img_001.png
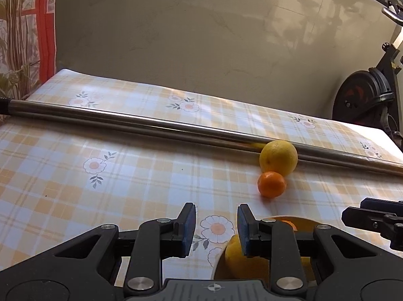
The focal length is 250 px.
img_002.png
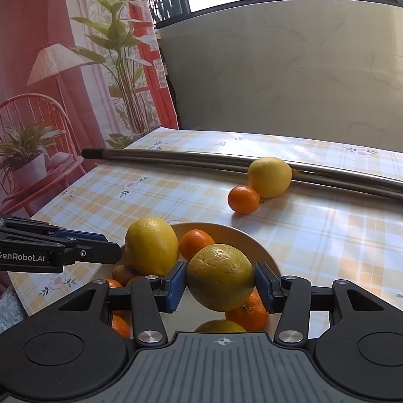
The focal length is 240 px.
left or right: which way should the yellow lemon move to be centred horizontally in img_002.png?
left
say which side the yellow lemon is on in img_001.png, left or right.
right
